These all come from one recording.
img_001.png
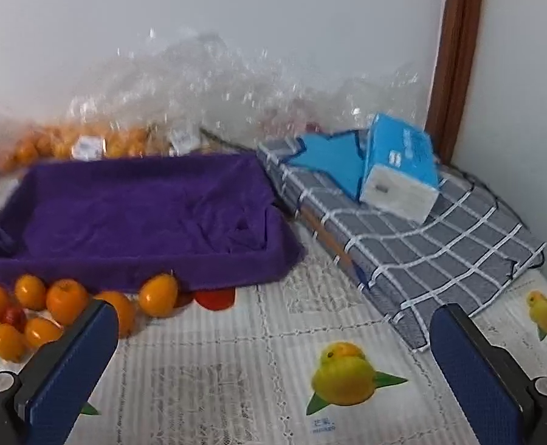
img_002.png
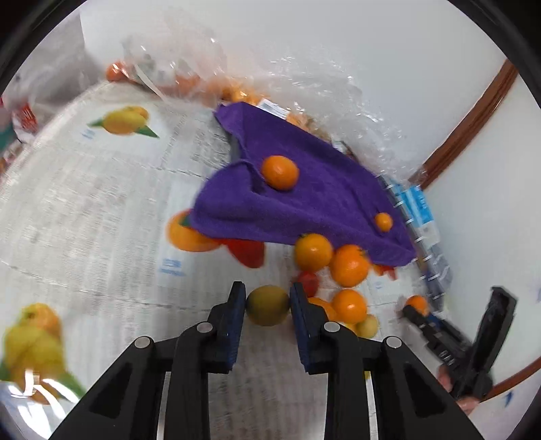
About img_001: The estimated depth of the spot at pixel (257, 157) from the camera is 49.6 cm.
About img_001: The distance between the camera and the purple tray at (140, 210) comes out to 44.0 cm.
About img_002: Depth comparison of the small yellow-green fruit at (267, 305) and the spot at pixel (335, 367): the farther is the small yellow-green fruit at (267, 305).
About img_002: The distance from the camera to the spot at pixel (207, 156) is 20.8 cm.
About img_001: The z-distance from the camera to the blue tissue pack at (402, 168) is 40.8 cm.
